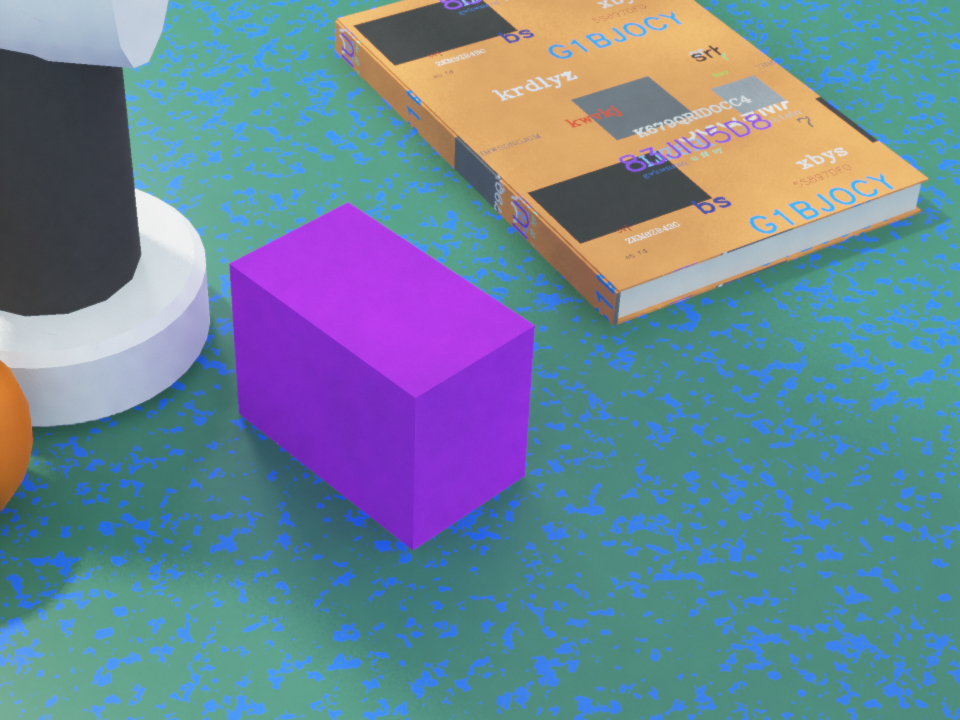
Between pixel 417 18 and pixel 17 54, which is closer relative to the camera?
pixel 17 54

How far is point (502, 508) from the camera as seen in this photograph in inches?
25.96

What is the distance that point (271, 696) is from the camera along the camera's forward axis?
1.945 feet

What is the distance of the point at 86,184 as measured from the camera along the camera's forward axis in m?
0.649

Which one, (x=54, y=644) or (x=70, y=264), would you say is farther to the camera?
(x=70, y=264)

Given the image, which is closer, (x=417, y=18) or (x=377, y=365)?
(x=377, y=365)

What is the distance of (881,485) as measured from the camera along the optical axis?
67.5cm

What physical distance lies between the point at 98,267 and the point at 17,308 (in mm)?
32

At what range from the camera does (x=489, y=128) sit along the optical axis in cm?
80.8

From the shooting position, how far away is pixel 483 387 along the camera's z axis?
62.4 cm

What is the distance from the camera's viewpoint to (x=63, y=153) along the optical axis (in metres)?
0.637

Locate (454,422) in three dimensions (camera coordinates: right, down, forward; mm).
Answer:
(-8, 20, 622)

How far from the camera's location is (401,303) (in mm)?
634

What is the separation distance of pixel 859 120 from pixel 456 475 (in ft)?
1.034

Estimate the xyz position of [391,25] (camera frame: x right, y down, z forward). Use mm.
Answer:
(-40, -153, 870)

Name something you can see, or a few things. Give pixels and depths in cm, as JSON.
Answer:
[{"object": "block", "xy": [382, 371], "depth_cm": 60.8}]

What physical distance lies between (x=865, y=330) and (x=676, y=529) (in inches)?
5.43
